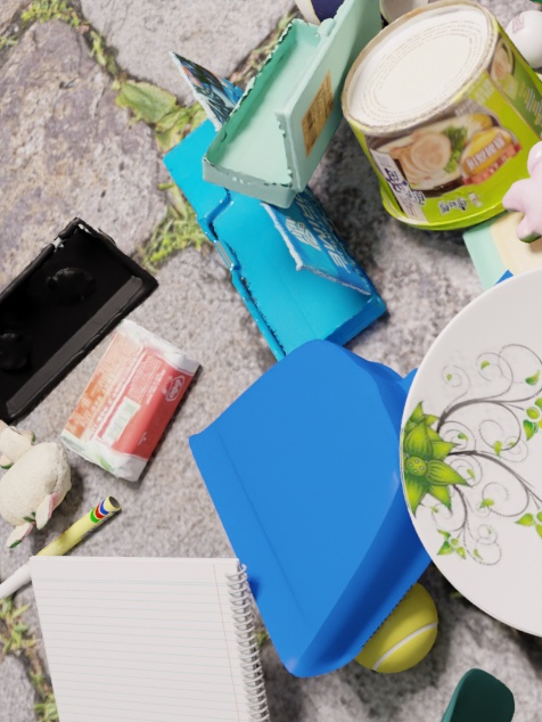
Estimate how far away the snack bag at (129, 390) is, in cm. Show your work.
Edge pixels: (162, 338), (95, 465)
Actual size ≈ 11.6 cm
Apparent size = sqrt((162 - 95)^2 + (465 - 338)^2) = 144 px
Focal length ≈ 1040 px
Distance from the camera = focal length * actual size / apparent size = 1040 * 11.6 / 144 = 83.8 cm
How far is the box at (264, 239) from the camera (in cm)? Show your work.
Edge pixels: (172, 55), (356, 337)
Actual size ≈ 25.5 cm
Apparent size = sqrt((356 - 172)^2 + (337 - 55)^2) = 337 px
Distance from the camera = focal length * actual size / apparent size = 1040 * 25.5 / 337 = 78.7 cm
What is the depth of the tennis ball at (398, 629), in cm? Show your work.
Edge pixels: (427, 591), (365, 668)
Actual size ≈ 6.5 cm
Apparent size = sqrt((427 - 365)^2 + (668 - 591)^2) = 99 px
Distance from the camera = focal length * actual size / apparent size = 1040 * 6.5 / 99 = 68.3 cm
